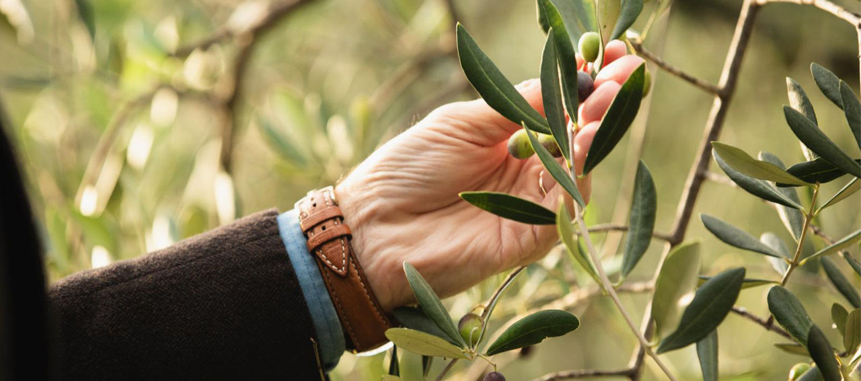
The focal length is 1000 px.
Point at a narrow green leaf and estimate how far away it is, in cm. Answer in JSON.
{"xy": [553, 96], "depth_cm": 47.0}
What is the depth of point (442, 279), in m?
0.631
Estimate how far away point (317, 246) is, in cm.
61.0
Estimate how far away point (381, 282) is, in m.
0.624
